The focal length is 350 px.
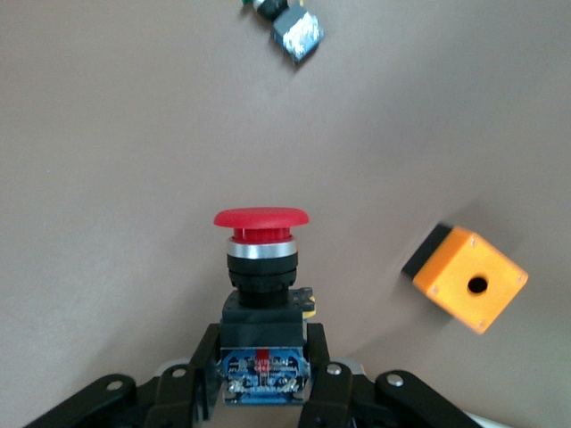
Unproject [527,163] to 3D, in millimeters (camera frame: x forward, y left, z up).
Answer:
(383, -269, 58)

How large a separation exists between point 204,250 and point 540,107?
396 mm

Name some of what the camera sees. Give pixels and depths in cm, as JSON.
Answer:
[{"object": "red button", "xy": [261, 285], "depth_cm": 14.1}]

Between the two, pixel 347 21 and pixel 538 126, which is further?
pixel 538 126

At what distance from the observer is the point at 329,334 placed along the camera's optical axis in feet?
1.32

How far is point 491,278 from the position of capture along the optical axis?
0.34 metres

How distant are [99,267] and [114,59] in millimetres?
212

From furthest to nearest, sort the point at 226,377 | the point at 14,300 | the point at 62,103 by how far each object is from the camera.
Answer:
the point at 14,300 → the point at 62,103 → the point at 226,377

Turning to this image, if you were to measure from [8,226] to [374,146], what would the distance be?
389 millimetres

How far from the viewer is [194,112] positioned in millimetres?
347

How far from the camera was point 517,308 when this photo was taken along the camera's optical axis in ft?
1.36

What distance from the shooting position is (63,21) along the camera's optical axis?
32.2 cm

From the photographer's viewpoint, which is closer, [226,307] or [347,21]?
[226,307]

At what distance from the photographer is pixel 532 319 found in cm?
41.9

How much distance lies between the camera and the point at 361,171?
370 mm

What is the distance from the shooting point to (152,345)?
38.7 centimetres

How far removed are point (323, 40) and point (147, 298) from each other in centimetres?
32.8

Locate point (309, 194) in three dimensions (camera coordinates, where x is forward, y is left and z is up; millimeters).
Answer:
(371, -23, 22)
